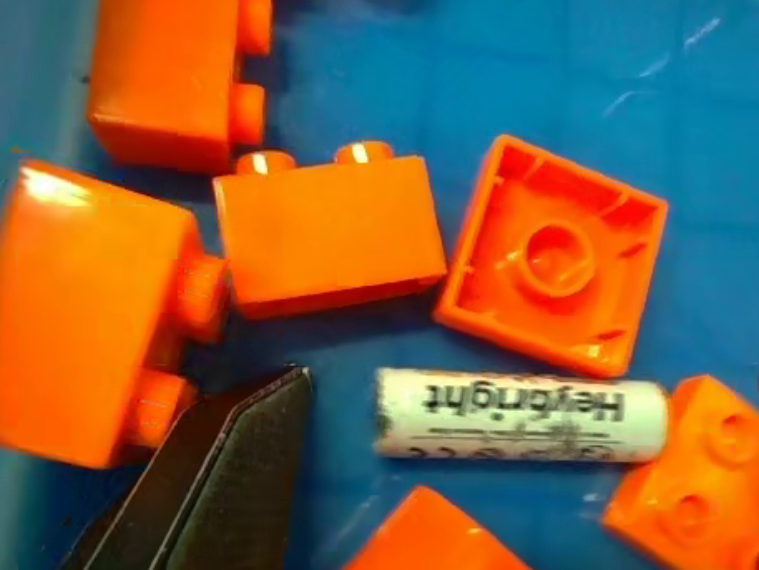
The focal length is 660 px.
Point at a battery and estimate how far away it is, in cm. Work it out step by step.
Pixel: (520, 416)
Edge pixels: (374, 411), (666, 427)
Apparent span = sqrt((666 - 374)**2 + (427 - 411)**2) = 292 px
Physical span ~ 4.6 cm
Depth = focal length * physical span / apparent span = 660 * 4.6 / 292 = 10.4 cm
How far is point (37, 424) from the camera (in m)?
0.071
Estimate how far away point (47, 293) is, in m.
0.074
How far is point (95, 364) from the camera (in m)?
0.074
